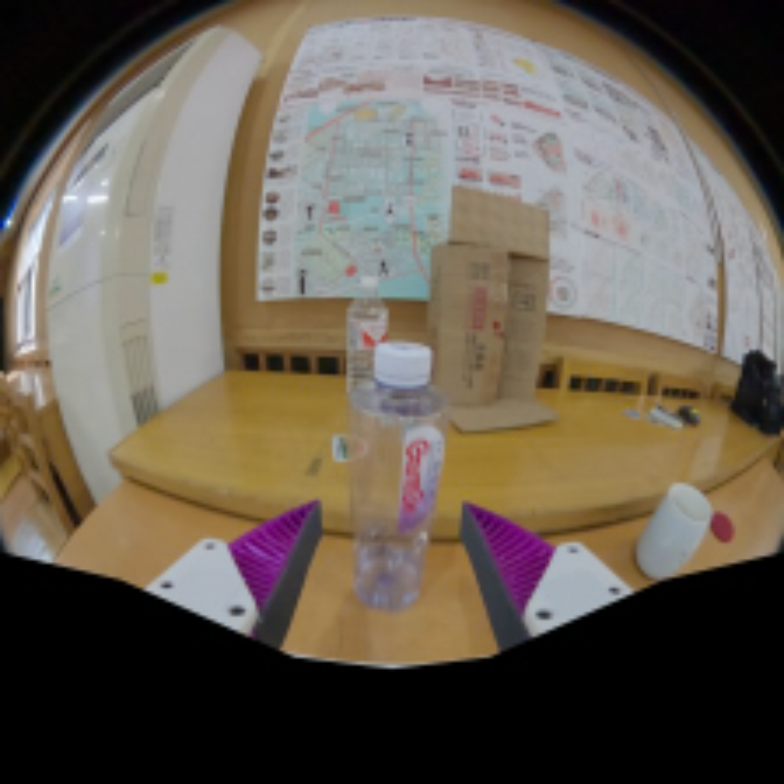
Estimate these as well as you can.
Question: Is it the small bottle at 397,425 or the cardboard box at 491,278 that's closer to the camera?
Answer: small bottle

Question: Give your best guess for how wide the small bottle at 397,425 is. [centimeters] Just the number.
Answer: 5.4

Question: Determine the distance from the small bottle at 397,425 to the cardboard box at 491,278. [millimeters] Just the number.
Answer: 415

